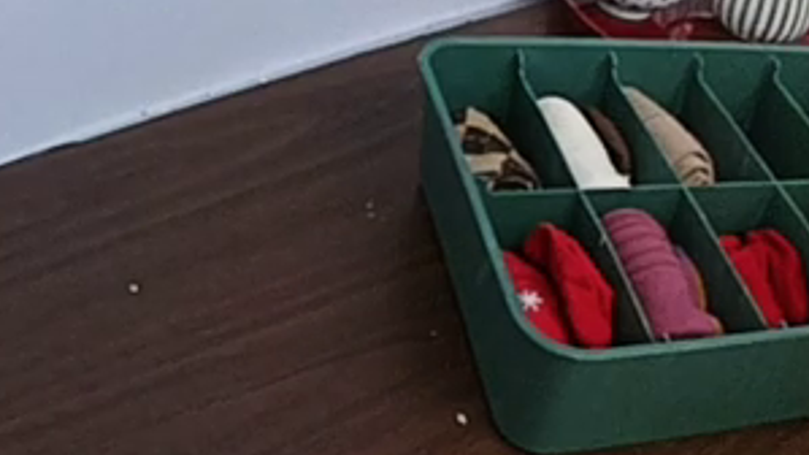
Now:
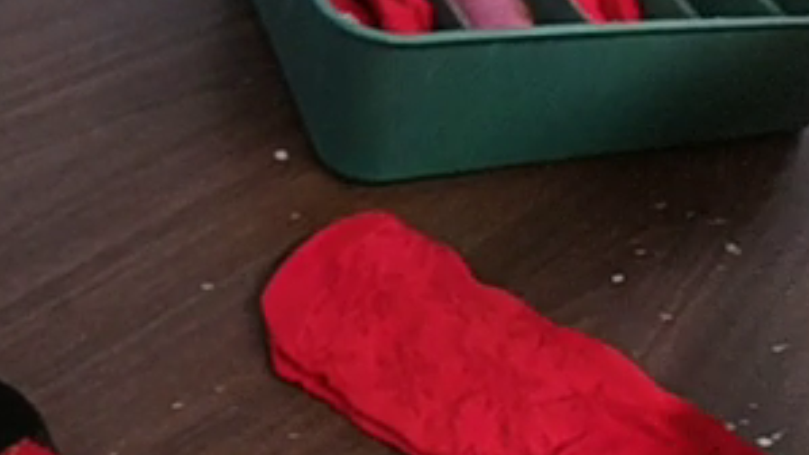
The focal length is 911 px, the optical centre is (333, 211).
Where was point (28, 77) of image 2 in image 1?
[225, 313]
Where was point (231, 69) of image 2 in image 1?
[418, 318]
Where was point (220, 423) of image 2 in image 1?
out of view
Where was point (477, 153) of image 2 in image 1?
[643, 431]
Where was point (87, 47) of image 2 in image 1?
[282, 284]
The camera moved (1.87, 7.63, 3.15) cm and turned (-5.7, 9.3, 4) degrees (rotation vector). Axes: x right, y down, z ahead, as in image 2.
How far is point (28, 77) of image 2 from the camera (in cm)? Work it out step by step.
Match in image 1: (225, 313)
Lens distortion: too large to triangulate
Depth by eye ~ 41.2 cm
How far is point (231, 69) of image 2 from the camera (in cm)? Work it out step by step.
Match in image 1: (418, 318)
Lens distortion: small
Without the rotation = (418, 318) rotated by (5.7, -9.3, -4) degrees = (274, 226)
Parallax in y = 226 - 69 = 157 px
Pixels from centre = 226 - 211 = 15 px
Depth = (focal length * move down - pixels from centre * move ahead) / parallax = (911 * 7.63 - 15 * 3.15) / 157 = (6950.93 - 47.25) / 157 = 6903.68 / 157 = 44.0 cm
